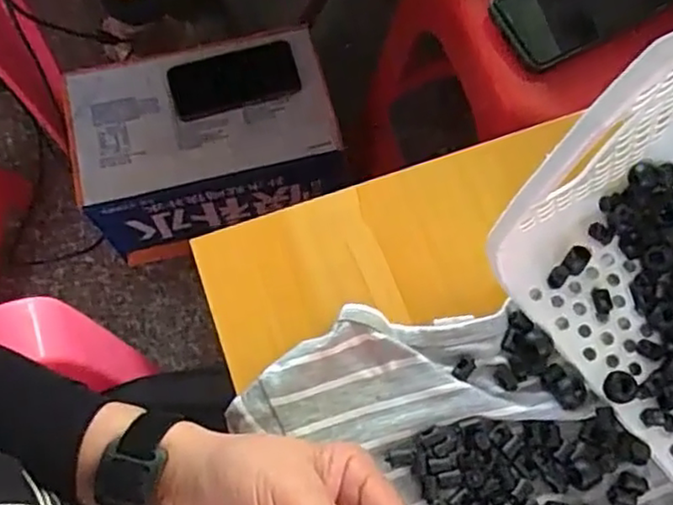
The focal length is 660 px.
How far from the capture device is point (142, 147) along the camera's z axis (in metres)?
0.842

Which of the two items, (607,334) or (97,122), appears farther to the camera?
(97,122)

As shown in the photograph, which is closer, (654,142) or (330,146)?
(654,142)

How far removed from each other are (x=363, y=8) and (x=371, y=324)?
70.9 cm

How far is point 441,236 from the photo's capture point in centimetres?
48.8

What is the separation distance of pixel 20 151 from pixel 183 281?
0.354 metres

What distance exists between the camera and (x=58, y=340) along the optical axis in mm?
455

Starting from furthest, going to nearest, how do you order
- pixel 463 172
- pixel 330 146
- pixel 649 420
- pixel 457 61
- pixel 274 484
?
1. pixel 330 146
2. pixel 457 61
3. pixel 463 172
4. pixel 649 420
5. pixel 274 484

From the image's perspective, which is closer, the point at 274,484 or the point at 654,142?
the point at 274,484

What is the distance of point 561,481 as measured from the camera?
359mm

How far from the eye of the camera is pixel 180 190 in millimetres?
821

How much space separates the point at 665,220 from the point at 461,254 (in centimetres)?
14.5

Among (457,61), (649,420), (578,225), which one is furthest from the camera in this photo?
(457,61)

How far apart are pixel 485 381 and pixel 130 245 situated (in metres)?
0.645

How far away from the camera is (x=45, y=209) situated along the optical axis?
1.008m

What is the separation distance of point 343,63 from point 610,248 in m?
0.709

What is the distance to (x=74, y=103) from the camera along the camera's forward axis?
2.798ft

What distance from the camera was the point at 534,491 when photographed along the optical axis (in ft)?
1.173

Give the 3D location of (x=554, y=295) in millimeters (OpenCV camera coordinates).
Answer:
(129, 25, 389)

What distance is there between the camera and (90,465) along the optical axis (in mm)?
339

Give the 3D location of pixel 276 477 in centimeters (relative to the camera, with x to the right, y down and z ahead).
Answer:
(-2.9, 10.7, 31.2)

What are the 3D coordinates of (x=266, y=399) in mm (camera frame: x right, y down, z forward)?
(-40, 83, 373)

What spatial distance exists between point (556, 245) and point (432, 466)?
0.148m
